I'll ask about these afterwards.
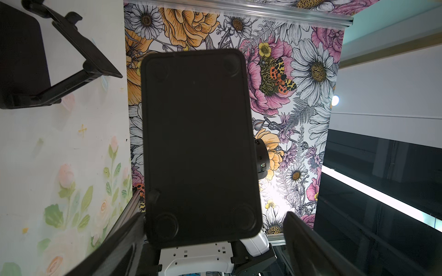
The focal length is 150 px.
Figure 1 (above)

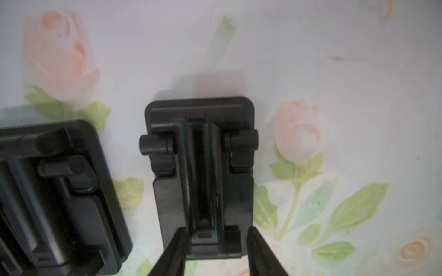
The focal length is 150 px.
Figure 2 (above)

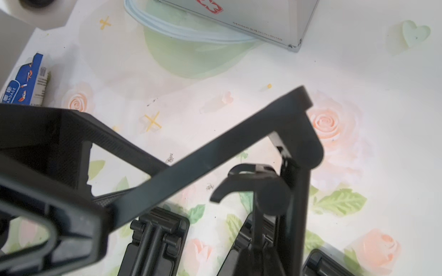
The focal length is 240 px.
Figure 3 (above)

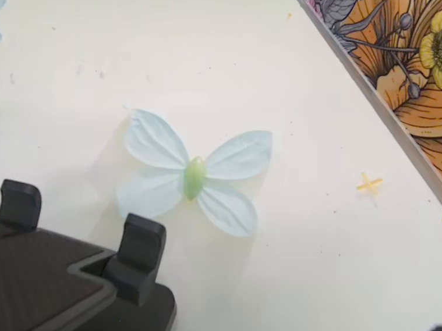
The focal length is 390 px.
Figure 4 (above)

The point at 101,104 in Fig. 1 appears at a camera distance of 40.0 cm.
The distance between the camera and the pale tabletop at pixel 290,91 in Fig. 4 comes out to 32.4 cm.
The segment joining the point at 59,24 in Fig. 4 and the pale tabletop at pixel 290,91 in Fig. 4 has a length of 20.3 cm.
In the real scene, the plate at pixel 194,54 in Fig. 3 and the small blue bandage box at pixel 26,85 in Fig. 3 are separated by 24.6 cm, point to point.
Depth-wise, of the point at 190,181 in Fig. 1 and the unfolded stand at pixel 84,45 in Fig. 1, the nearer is the point at 190,181 in Fig. 1.
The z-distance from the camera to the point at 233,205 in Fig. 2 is 11.3 cm.
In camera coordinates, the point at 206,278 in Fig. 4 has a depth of 22.2 cm.
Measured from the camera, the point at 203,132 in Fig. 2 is 9.3 cm away.
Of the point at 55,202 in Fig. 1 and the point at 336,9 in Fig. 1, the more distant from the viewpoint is the point at 336,9 in Fig. 1.
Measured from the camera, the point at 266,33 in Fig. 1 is 67.7 cm away.
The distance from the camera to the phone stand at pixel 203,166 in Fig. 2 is 9.8 cm.
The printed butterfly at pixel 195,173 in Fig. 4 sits 26.1 cm from the camera.
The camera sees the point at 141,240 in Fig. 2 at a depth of 14.1 cm.
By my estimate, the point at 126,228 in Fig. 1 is 7.8 cm from the camera.
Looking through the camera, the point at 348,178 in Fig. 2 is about 12.6 cm away.
